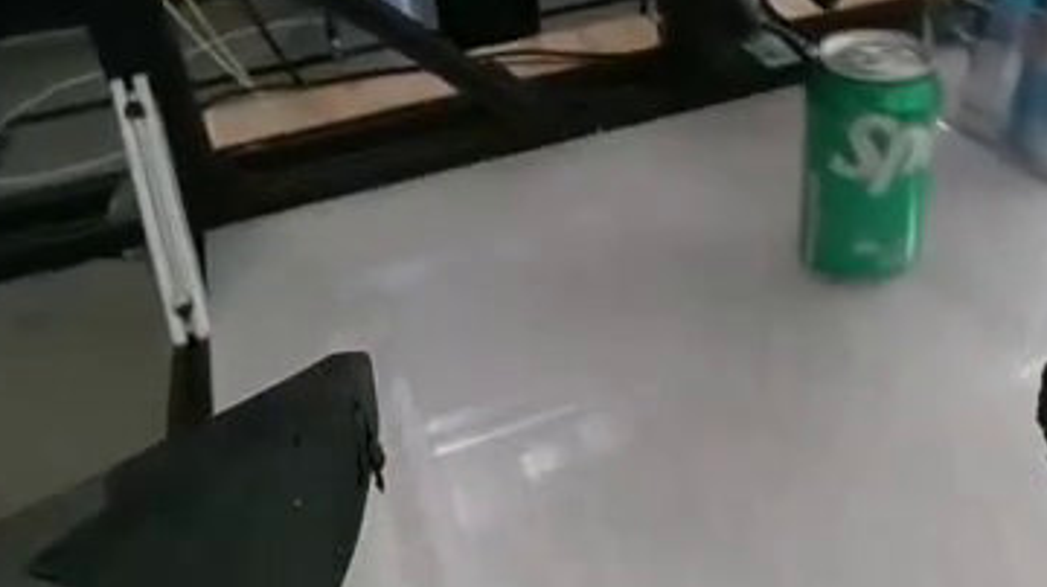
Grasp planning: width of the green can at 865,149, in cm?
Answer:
Just about 6.2 cm.
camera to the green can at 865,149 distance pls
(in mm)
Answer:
Roughly 453 mm from the viewpoint.
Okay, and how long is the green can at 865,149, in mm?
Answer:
Roughly 126 mm at its longest.
